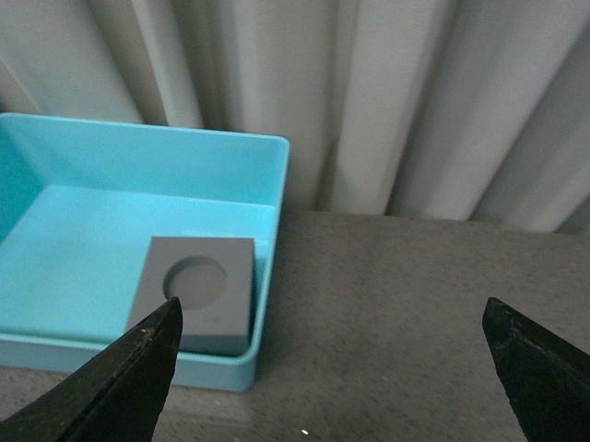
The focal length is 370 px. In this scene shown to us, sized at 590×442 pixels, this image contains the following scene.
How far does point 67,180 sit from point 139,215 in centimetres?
10.9

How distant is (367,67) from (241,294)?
22.6cm

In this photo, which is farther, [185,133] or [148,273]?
[185,133]

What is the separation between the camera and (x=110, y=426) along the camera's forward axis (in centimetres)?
6.8

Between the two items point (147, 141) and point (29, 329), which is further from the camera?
point (147, 141)

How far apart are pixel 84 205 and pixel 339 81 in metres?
0.34

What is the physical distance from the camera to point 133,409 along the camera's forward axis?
0.07 m

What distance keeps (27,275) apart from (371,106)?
0.39 metres

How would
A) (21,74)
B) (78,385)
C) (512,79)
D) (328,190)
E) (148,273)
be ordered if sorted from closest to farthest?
(78,385) < (148,273) < (512,79) < (21,74) < (328,190)

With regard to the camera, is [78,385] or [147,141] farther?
[147,141]

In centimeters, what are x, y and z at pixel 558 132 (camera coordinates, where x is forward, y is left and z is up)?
(39.1, -28.2, 10.1)

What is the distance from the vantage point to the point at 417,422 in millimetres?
306

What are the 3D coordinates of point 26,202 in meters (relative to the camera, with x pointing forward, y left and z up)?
(0.434, 0.322, 0.028)

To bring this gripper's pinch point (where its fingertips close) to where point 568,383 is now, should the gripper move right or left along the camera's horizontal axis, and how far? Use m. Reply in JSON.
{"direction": "right", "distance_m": 0.046}

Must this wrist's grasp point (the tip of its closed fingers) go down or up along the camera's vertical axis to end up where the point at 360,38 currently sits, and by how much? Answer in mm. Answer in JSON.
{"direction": "up", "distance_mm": 187}

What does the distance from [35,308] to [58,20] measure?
266 millimetres

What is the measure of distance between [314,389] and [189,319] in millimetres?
130

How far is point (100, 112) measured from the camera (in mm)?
384

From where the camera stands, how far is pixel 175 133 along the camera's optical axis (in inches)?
15.39

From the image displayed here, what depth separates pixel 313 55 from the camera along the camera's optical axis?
345 mm

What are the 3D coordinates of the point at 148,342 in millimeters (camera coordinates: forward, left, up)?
(79, 32, -25)

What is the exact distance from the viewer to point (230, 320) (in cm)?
27.2

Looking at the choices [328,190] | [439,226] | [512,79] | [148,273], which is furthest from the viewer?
[328,190]

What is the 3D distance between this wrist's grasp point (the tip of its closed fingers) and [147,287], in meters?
0.23

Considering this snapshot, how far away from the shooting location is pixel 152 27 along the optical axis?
308 mm

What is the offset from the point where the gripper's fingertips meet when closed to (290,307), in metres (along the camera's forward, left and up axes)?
(0.271, 0.013, -0.060)

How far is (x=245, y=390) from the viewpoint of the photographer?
31.8 cm
